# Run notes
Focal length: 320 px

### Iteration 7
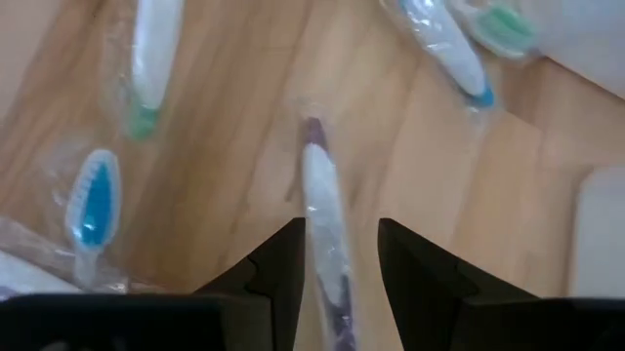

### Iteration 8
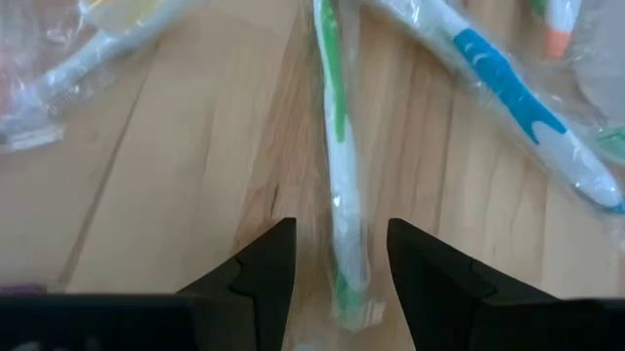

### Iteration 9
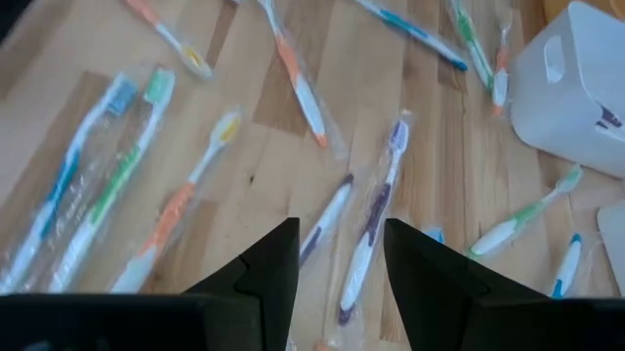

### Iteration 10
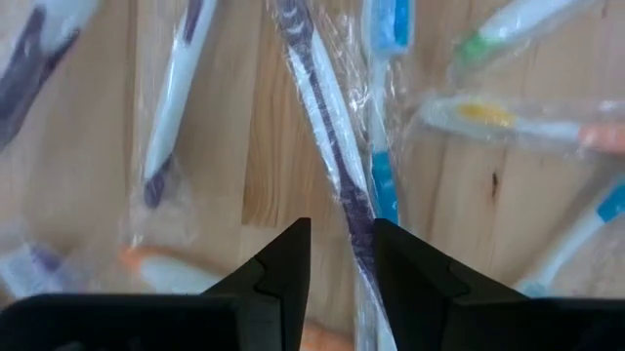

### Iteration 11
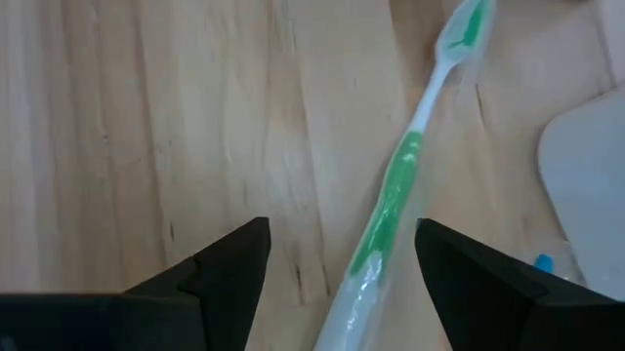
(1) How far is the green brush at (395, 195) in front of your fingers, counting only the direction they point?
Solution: 0.6 inches
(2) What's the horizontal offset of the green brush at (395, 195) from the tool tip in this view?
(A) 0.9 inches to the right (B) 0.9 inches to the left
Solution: A
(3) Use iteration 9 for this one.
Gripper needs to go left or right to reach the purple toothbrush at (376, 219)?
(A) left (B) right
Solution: B
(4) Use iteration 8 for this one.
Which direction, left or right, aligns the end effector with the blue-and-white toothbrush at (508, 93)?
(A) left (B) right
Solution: B
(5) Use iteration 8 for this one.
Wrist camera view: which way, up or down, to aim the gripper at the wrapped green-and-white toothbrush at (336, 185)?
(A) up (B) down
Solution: A
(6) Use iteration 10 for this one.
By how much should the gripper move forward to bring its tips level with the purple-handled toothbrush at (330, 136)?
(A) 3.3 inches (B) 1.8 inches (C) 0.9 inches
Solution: C
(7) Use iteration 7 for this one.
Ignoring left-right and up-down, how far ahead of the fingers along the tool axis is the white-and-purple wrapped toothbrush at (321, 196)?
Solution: 0.7 inches
